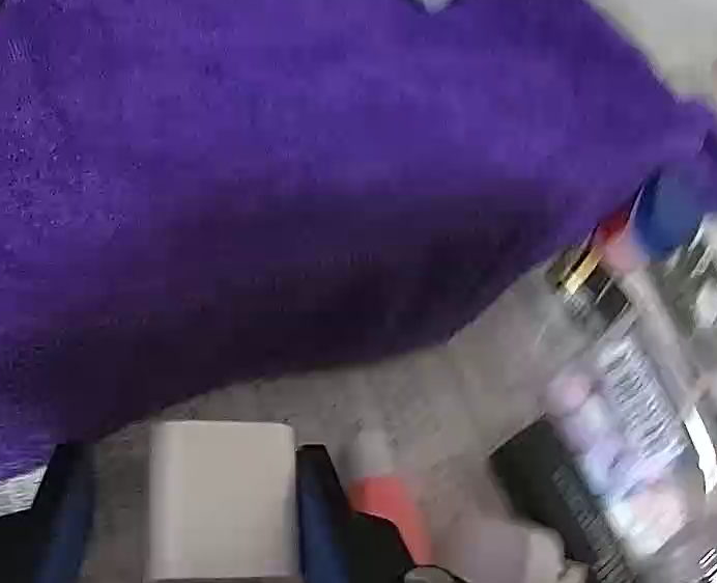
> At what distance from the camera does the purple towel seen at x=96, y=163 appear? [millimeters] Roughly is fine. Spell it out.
one hundred forty-eight millimetres
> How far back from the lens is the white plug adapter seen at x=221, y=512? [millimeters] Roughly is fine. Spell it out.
one hundred one millimetres
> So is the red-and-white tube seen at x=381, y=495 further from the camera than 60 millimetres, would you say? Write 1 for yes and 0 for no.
1
